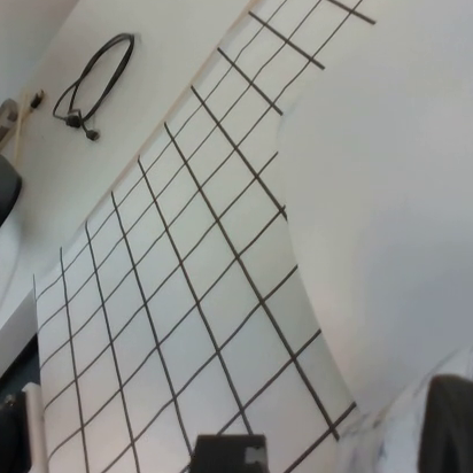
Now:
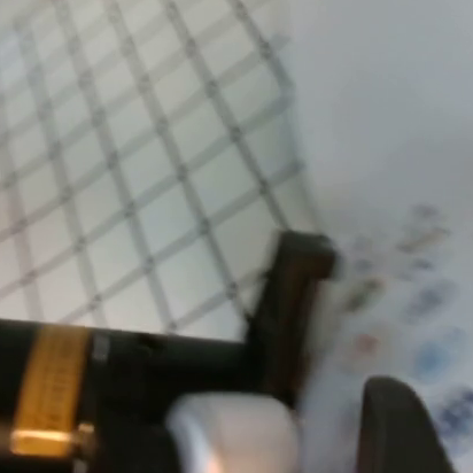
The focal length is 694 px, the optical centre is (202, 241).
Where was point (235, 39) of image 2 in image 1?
[260, 204]
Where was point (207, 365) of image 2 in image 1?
moved
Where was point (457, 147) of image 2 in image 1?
[463, 287]
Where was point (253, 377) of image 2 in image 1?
out of view
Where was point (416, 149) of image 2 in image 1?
[418, 297]
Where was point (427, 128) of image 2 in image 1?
[427, 270]
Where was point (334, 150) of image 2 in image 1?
[337, 310]
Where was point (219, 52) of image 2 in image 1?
[247, 219]
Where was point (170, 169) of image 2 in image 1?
[209, 347]
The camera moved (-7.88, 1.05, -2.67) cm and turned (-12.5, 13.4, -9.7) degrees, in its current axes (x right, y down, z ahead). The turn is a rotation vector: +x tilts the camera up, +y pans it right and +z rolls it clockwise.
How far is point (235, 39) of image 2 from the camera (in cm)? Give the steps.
Match in image 1: (260, 204)
Lens distortion: small
With the camera's turn undone = (260, 204) rotated by (12.5, -13.4, 9.7) degrees = (115, 44)
Disparity in x = 115 - 235 = -120 px
Pixels from centre = 115 - 202 = -87 px
Depth = (focal length * move right - pixels from centre * move ahead) / disparity = (694 * (-7.88) - (-87) * (-2.67)) / (-120) = (-5468.72 - 232.29) / (-120) = -5701.01 / (-120) = 47.5 cm
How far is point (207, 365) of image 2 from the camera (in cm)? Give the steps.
Match in image 1: it moved, so can't triangulate
Estimated depth: about 21.4 cm
